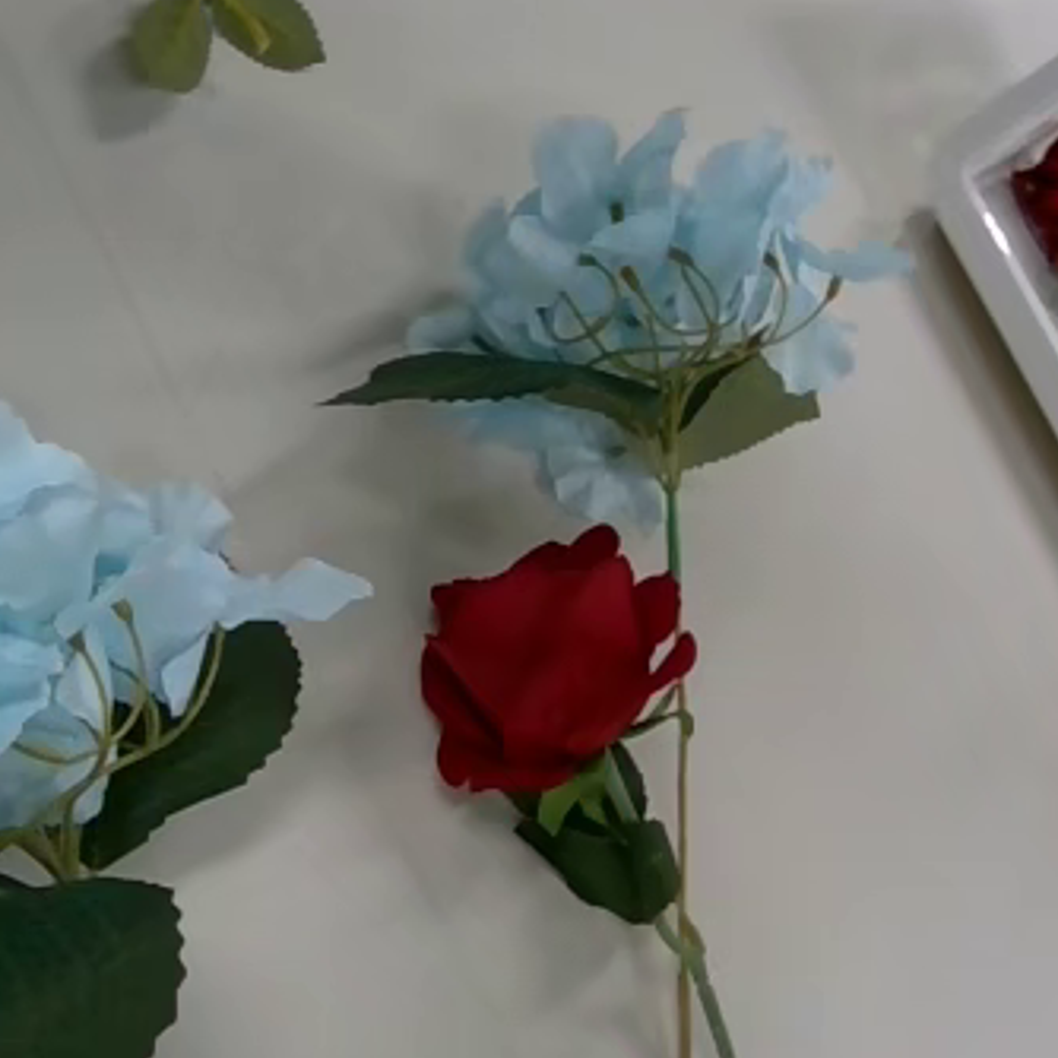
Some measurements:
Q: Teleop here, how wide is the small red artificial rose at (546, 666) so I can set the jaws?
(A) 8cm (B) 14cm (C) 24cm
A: A
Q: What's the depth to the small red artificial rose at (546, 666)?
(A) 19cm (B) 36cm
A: B
